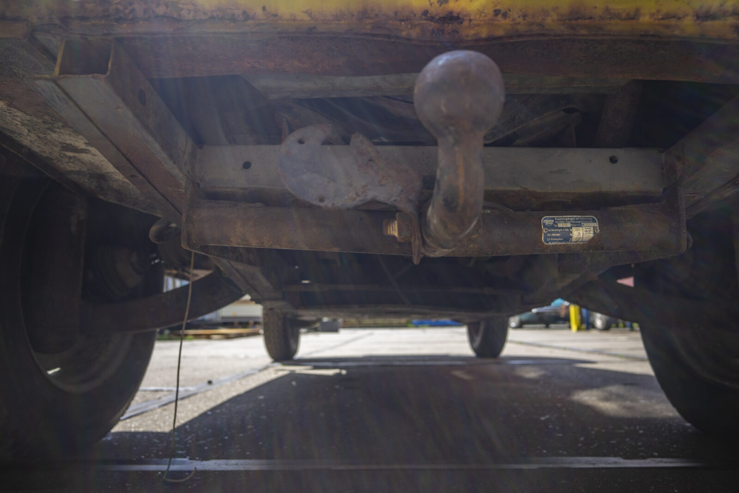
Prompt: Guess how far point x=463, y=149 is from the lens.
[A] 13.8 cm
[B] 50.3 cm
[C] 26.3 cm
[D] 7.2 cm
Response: [B] 50.3 cm

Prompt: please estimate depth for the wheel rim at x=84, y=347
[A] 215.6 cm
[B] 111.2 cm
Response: [B] 111.2 cm

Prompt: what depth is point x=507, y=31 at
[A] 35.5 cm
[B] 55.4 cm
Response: [B] 55.4 cm

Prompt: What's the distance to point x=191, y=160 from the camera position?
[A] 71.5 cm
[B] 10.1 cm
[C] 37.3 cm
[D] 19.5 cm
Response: [A] 71.5 cm

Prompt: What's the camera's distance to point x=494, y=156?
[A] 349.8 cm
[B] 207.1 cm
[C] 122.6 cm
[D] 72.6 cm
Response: [D] 72.6 cm

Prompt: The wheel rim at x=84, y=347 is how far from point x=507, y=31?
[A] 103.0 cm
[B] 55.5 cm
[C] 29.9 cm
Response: [A] 103.0 cm

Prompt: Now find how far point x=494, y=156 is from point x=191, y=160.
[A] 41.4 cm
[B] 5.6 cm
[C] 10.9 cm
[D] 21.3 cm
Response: [A] 41.4 cm

